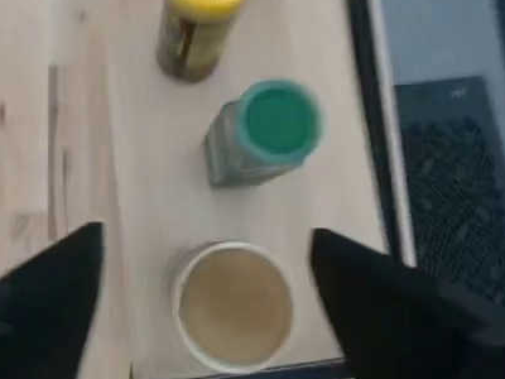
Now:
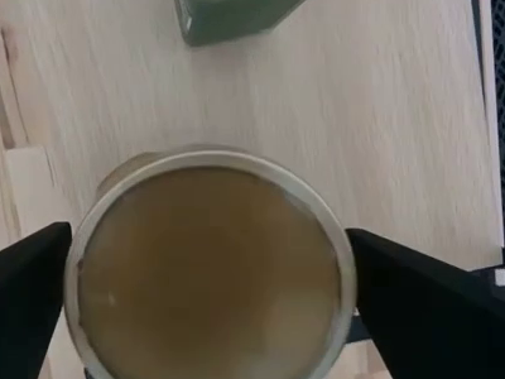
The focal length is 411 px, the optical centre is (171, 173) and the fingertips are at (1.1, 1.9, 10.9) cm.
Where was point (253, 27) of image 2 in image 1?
[250, 182]
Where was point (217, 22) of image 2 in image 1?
[234, 180]
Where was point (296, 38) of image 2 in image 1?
[274, 190]
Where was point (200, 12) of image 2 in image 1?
[228, 177]
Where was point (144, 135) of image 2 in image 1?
[179, 238]
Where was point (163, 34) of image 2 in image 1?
[197, 181]
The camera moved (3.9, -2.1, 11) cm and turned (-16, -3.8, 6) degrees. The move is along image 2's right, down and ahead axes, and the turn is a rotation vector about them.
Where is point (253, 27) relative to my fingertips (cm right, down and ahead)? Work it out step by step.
In image 1: (250, 182)
Lens distortion: small
With the camera's turn undone = (250, 182) rotated by (16, 3.8, -6) degrees = (277, 54)
Shift in y = 54 - 27 = 27 px
Pixels from centre = 54 - 173 = -119 px
Depth = (focal length × move down - pixels from centre × move ahead) / shift = (411 × (-2.1) - (-119) × 11) / 27 = (-863.1 - (-1309)) / 27 = 445.9 / 27 = 16.5 cm
Right of the camera = (x - centre x) × depth / focal length = (253 - 171) × 16.5 / 411 = 3.3 cm
Down from the camera = (y - centre y) × depth / focal length = (27 - 173) × 16.5 / 411 = -5.9 cm
Offset = (right, down, depth) - fingertips = (3.3, -5.9, 16.5) - (1.1, 1.9, 10.9) = (2.2, -7.8, 5.6) cm
If I closed now, would that point be between the fingertips? no
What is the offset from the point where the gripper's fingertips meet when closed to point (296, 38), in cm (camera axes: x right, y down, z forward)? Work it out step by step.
In image 1: (274, 190)
Lens distortion: small, but the shift is too small to rely on once the turn is undone
Depth ≈ 18.2 cm
Right of the camera = (x - centre x) × depth / focal length = (296 - 171) × 18.2 / 411 = 5.5 cm
Down from the camera = (y - centre y) × depth / focal length = (38 - 173) × 18.2 / 411 = -6.0 cm
Offset = (right, down, depth) - fingertips = (5.5, -6.0, 18.2) - (1.1, 1.9, 10.9) = (4.4, -7.9, 7.3) cm
If I closed now, would that point be between the fingertips? no
